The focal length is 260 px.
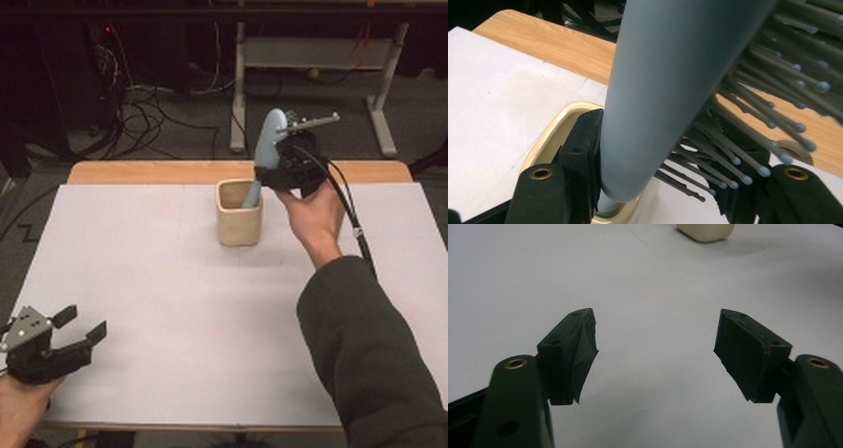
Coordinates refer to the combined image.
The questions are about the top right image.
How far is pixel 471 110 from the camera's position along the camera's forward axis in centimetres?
33.1

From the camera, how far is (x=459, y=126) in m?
0.316

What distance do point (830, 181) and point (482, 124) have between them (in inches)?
15.79

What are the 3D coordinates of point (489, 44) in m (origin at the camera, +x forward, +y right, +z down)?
(0.410, -0.250, -0.107)

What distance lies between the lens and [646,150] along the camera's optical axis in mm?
69

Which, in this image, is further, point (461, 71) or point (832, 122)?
point (461, 71)

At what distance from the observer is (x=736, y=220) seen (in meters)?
0.083

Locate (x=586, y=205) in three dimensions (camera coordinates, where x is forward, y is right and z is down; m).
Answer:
(0.077, -0.018, 0.028)

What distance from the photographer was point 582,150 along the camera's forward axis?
0.078 meters

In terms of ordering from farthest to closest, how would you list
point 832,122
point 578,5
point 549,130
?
point 578,5
point 832,122
point 549,130

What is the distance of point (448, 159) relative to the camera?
28.8cm

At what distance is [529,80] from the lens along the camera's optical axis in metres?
0.363

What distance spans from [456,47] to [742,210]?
1.588 feet

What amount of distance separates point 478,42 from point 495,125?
183 mm

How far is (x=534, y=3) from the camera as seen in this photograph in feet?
4.340

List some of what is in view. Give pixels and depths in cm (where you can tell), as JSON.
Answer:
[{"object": "cup", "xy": [557, 129], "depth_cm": 19.2}, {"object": "bristles", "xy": [750, 126]}, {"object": "brush", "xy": [666, 70]}]

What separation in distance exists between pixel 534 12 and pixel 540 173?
4.873 ft

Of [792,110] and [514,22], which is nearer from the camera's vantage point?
[792,110]
